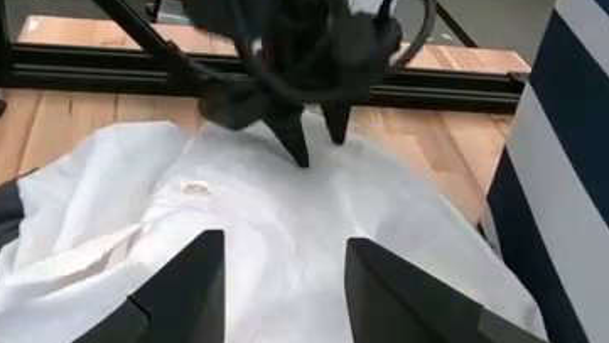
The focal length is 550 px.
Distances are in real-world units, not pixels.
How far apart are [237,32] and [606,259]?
0.880 ft

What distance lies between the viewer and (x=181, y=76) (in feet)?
2.052

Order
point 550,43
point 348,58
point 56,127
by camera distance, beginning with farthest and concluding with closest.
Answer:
point 56,127
point 550,43
point 348,58

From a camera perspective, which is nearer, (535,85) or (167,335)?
(167,335)

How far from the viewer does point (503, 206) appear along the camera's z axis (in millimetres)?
518

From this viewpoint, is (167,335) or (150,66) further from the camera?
(150,66)

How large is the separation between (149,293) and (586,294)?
1.203ft

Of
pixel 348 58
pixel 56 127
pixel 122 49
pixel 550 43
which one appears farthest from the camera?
pixel 122 49

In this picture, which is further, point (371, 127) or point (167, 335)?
point (371, 127)

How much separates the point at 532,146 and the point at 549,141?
30 millimetres

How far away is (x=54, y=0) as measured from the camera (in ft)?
7.354

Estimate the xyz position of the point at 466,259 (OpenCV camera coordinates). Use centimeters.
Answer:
(11.3, 6.2, 40.4)

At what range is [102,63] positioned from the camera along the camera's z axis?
63.7 cm

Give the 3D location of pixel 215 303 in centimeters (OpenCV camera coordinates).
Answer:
(-1.4, 2.0, 8.1)

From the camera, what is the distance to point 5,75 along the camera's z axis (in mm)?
577

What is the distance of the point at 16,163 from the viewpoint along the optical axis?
0.501 metres

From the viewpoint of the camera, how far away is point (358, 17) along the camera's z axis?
0.388 m

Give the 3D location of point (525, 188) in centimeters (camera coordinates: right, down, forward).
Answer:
(18.0, 1.4, 47.5)

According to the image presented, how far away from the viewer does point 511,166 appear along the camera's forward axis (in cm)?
50.6

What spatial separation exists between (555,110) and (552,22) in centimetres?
7.8

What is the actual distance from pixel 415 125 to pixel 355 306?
0.615m

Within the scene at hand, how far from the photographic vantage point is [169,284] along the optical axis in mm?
79
